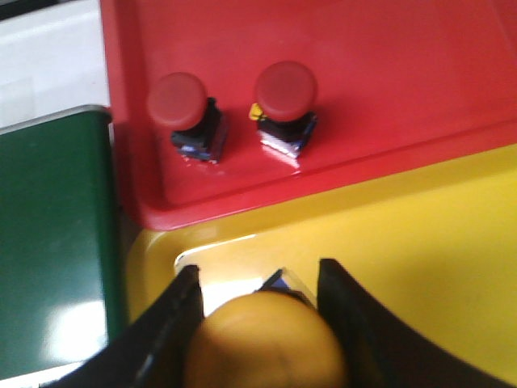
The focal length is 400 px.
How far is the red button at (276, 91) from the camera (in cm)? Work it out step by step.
True span ≈ 3.7 cm
Edge pixels: (255, 91), (316, 91)
Span in pixels = 316 − 255 = 61 px
Distance = focal length × true span / span in pixels = 400 × 3.7 / 61 = 24.3 cm
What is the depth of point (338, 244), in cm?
28.9
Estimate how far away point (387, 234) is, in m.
0.288
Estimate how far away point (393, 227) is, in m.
0.288
